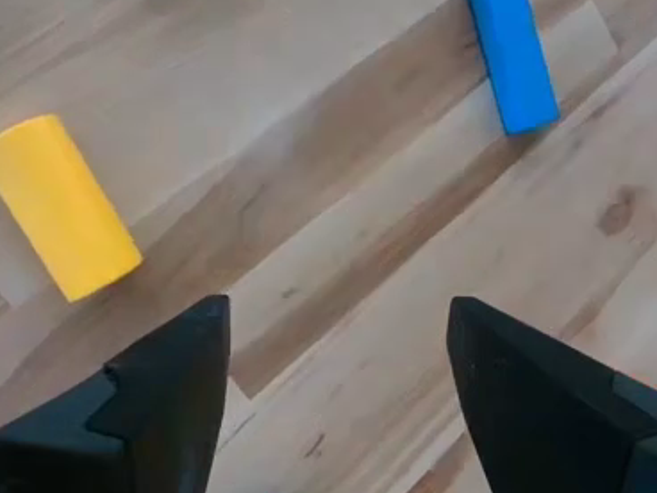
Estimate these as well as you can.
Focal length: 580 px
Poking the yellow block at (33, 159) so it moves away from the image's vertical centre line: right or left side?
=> Right
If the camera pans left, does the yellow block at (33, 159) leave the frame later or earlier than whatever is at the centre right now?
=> Later
